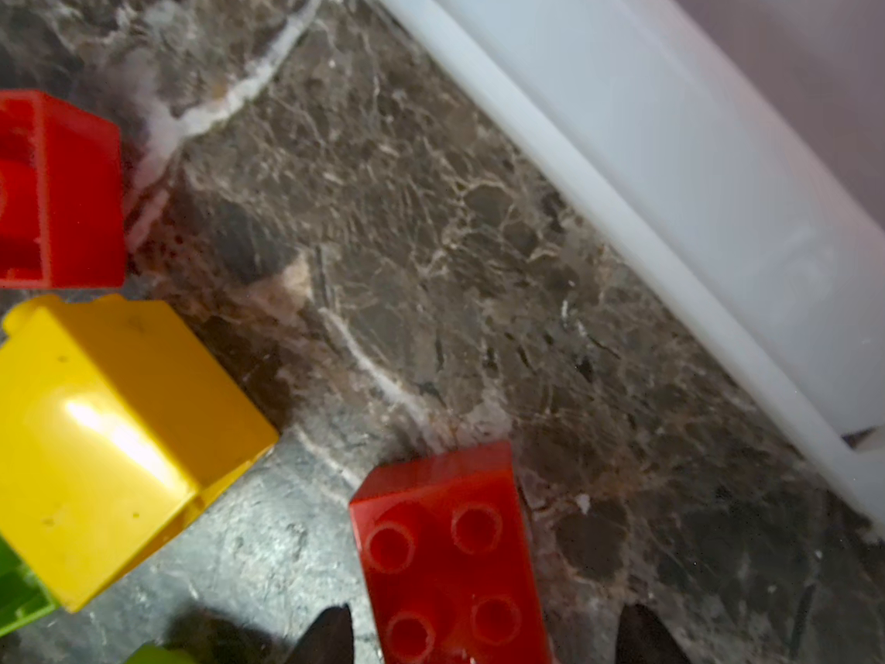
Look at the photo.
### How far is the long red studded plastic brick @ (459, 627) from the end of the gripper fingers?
0.5 centimeters.

